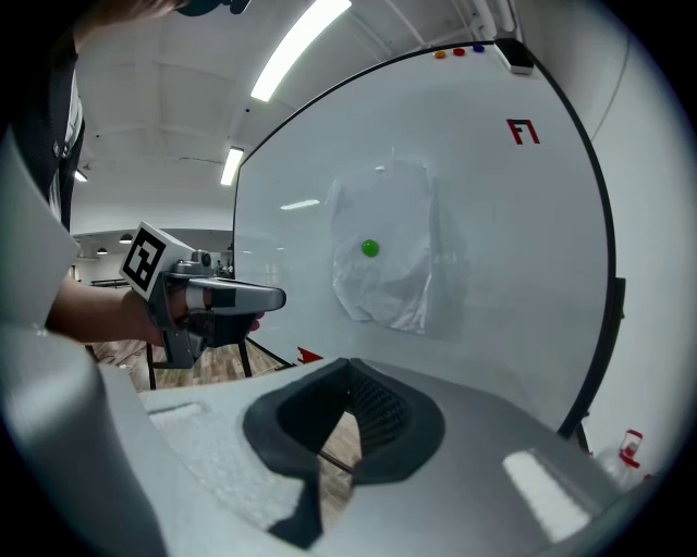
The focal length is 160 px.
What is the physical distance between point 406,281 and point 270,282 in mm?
449

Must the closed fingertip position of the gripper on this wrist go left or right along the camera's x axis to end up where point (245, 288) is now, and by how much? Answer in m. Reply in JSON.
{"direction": "left", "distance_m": 0.102}

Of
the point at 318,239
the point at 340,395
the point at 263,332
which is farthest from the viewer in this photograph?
the point at 263,332

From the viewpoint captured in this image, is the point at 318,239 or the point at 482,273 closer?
the point at 482,273

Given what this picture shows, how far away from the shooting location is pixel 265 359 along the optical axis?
5.950ft

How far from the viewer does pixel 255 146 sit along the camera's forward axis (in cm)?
250.8

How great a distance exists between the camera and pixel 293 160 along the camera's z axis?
1.438 ft

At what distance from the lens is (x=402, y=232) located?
268 mm

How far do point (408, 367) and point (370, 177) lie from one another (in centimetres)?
36.8

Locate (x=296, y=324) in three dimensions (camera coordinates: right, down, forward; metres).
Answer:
(-0.154, 0.140, 0.459)

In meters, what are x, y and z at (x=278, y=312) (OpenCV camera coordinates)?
(-0.235, 0.118, 0.513)

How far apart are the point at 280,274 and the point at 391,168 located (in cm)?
41.5

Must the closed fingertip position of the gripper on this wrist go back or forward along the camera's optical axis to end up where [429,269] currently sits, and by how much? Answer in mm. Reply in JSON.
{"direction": "forward", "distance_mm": 125}

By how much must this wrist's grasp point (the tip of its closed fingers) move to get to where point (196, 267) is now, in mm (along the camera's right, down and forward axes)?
(-179, -65, 51)

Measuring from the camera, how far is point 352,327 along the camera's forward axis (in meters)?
0.348

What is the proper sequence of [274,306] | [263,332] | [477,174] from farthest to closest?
[263,332] > [477,174] > [274,306]

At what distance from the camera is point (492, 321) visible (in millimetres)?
203

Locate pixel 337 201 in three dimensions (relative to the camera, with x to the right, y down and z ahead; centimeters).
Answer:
(-2.6, -15.8, 32.5)

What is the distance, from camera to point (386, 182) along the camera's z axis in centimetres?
27.1

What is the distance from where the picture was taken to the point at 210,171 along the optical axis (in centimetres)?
265.6

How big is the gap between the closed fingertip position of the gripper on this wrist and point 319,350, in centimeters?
34.5

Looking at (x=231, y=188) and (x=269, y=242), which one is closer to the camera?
(x=269, y=242)

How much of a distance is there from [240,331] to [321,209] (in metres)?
0.314

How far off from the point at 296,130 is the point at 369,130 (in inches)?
12.22

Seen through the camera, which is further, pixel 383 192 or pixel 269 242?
pixel 269 242

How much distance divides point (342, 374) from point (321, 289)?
0.998 ft

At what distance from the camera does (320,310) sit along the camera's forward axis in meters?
0.399
